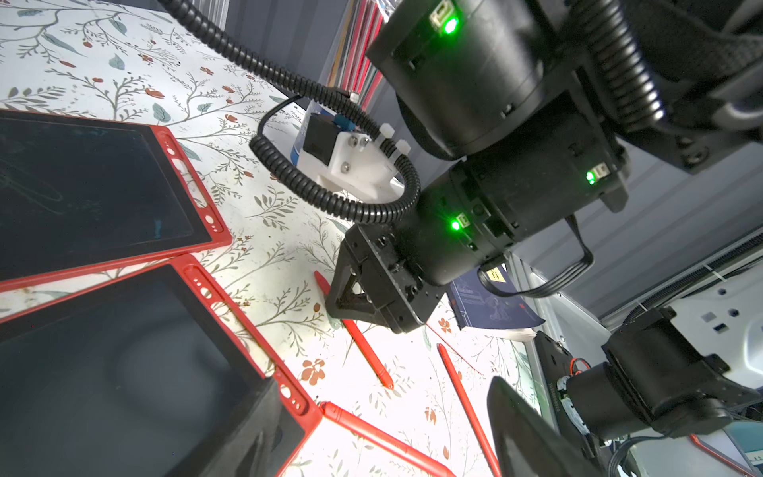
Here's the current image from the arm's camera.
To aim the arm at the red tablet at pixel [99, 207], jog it 7.5 inches left and 0.9 inches up.
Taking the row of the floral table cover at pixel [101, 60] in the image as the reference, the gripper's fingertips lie below it.
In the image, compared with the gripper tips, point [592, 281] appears higher.
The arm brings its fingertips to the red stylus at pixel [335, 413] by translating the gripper 1.2 inches left, 3.5 inches down and 1.9 inches forward.
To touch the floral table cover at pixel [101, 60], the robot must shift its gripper 11.4 inches left, 4.6 inches up and 10.3 inches forward.
